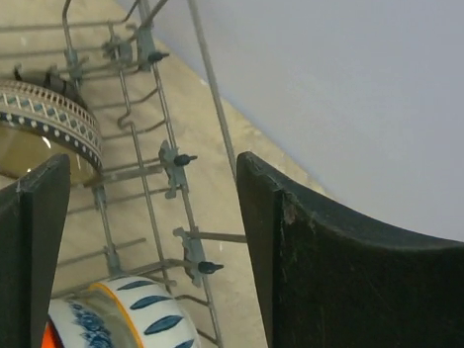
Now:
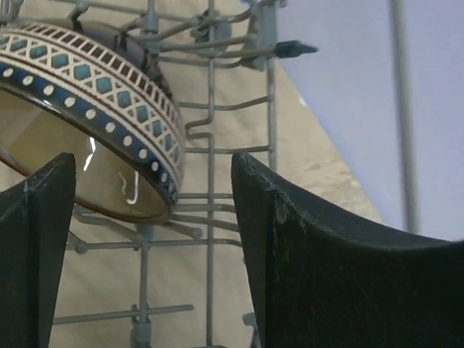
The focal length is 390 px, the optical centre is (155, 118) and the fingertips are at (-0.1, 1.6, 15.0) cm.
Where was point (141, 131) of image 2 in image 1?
[74, 132]
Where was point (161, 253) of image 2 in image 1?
[115, 208]
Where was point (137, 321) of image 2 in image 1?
[108, 255]
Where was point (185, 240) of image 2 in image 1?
[130, 196]
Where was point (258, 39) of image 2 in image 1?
[142, 52]
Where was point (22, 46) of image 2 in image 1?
out of view
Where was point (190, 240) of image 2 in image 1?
[133, 195]
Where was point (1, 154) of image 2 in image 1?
out of view
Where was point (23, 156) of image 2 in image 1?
[10, 166]
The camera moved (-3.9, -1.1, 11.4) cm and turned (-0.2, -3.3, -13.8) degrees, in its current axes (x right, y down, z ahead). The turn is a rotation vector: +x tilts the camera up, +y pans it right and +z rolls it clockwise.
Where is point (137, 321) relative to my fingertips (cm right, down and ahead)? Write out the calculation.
Match in image 1: (108, 255)
Lens distortion: small
Without the rotation = (108, 255) rotated by (0.2, 3.3, 13.8) degrees = (100, 240)
Shift in y = 240 − 321 = -81 px
Pixels from centre = 240 − 118 = 122 px
Depth = (focal length × move down − pixels from centre × move ahead) / shift = (390 × (-1.1) − 122 × 11.4) / (-81) = (-429 − 1390.8) / (-81) = -1819.8 / (-81) = 22.5 cm
Right of the camera ≈ -1.1 cm
Down from the camera ≈ 11.9 cm
From the fingertips = (right, down, depth) − fingertips = (-1.1, 11.9, 22.5) − (-0.1, 1.6, 15.0) = (-1.0, 10.3, 7.5) cm
Would closing now pinch that exact spot? no
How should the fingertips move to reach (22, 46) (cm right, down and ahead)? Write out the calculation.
Match in image 1: out of view, so can't triangulate
Estimated depth ≈ 13.7 cm
Right of the camera = (x − centre x) × depth / focal length = (22 − 155) × 13.7 / 390 = -4.7 cm
Down from the camera = (y − centre y) × depth / focal length = (46 − 118) × 13.7 / 390 = -2.5 cm
From the fingertips = (right, down, depth) − fingertips = (-4.7, -2.5, 13.7) − (-0.1, 1.6, 15.0) = (-4.6, -4.1, -1.3) cm
Would closing now pinch that exact spot? no
